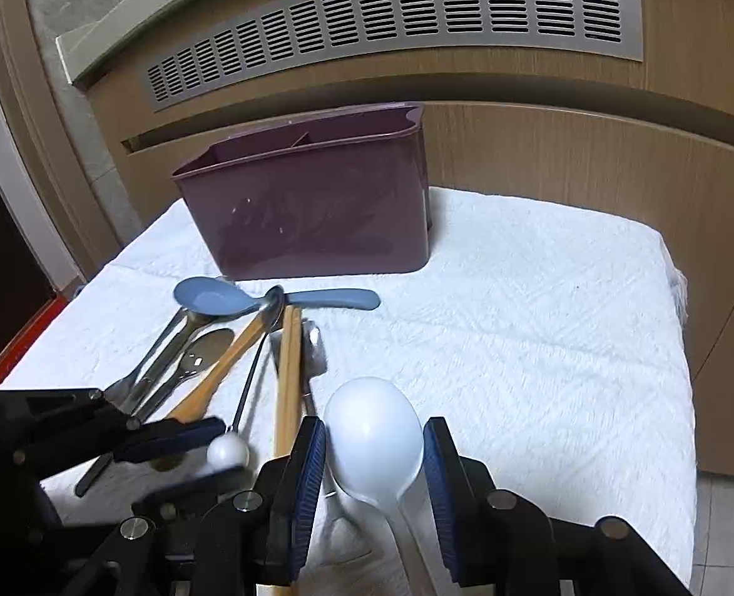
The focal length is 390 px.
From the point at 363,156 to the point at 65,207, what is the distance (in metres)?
0.613

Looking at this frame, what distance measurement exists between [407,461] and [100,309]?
366mm

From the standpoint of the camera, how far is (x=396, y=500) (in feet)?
0.408

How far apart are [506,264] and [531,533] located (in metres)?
0.222

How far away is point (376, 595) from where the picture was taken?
0.122 m

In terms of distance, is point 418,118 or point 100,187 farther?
point 100,187

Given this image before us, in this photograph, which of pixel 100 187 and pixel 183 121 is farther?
pixel 100 187

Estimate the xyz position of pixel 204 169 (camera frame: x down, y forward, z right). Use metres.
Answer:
(-0.091, 0.243, -0.113)

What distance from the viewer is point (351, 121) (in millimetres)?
277

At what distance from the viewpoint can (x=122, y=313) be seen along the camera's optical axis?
319mm

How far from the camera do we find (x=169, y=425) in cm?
16.4

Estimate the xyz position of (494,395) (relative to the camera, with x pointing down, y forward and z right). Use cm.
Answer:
(4.9, 18.5, 6.5)

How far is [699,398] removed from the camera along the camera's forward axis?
0.348 metres

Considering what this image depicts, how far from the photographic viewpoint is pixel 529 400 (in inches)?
6.98

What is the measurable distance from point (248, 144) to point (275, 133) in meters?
0.027

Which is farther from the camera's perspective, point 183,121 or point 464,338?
point 183,121

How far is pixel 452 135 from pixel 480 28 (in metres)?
0.106

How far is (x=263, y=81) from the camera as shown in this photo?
14.33 inches

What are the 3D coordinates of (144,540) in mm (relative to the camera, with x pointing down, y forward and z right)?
(49, 58, -46)

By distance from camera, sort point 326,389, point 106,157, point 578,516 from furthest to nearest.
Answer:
point 106,157
point 326,389
point 578,516

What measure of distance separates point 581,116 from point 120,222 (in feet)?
2.440

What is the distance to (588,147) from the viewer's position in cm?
26.7

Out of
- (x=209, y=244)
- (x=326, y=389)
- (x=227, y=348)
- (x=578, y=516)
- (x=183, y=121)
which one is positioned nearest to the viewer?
(x=578, y=516)
